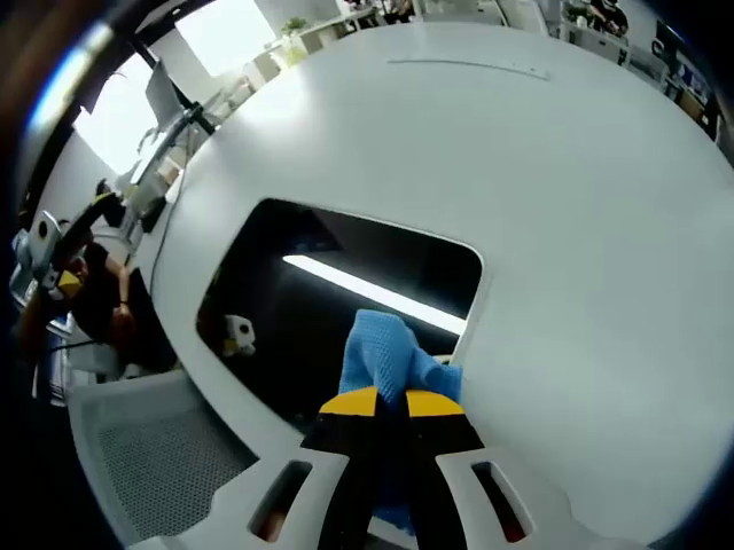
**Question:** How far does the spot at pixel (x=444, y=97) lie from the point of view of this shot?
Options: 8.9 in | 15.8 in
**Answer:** 8.9 in

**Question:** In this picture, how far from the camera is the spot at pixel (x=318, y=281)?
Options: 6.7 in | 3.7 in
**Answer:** 6.7 in

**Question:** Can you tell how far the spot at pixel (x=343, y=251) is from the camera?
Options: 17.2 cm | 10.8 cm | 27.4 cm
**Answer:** 17.2 cm

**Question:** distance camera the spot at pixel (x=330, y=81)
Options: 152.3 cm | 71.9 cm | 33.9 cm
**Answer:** 33.9 cm

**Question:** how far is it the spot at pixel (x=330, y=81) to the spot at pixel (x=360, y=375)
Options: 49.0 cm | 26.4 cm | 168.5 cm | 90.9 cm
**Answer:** 49.0 cm

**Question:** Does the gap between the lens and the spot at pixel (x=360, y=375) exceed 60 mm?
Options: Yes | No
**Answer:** Yes

